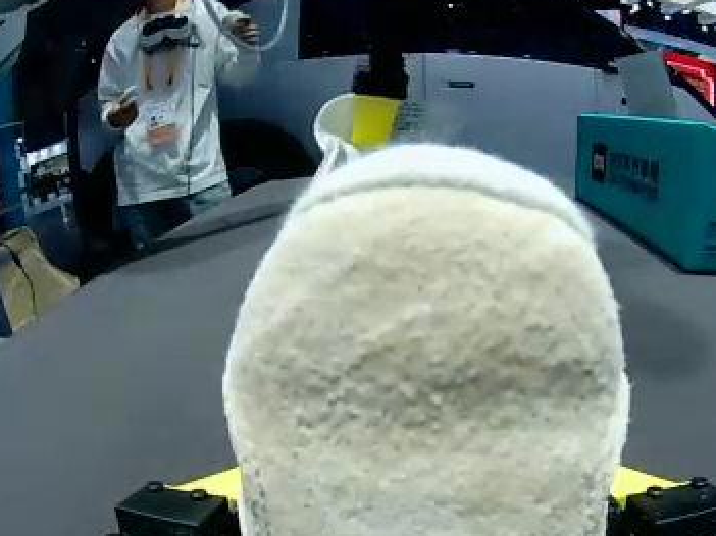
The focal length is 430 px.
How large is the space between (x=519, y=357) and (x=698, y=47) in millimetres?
6741

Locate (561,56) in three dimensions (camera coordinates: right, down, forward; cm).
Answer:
(115.9, -131.6, 217.0)

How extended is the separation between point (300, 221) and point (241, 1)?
122.66 inches

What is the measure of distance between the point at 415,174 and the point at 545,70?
8.765ft

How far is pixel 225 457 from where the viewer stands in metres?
0.169

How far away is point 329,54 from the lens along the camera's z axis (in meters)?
2.434

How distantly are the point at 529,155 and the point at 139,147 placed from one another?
2.079m

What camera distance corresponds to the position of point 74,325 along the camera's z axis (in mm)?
316

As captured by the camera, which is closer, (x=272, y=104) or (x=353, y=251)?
(x=353, y=251)

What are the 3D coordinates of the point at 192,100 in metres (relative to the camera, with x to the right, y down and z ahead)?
(-0.526, -0.522, 1.211)

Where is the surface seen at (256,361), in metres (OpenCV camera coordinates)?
(-0.016, 0.014, 0.063)

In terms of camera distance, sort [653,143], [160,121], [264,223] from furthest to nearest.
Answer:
[160,121], [264,223], [653,143]

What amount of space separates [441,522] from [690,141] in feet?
1.318

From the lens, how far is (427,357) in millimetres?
57

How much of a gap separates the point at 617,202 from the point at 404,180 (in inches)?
20.71

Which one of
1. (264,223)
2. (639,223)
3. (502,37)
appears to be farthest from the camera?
(502,37)

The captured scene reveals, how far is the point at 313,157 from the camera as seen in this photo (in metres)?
2.574

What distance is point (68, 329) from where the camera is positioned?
30.9 cm

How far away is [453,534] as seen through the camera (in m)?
0.052

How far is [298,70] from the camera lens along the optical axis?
2.463m

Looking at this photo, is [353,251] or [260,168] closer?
[353,251]

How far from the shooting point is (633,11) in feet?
13.605

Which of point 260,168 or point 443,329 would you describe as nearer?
point 443,329
